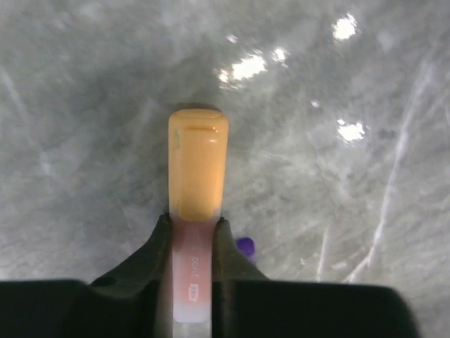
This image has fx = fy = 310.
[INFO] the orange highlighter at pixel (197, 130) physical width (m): 0.02
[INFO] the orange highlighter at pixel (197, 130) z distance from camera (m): 0.12
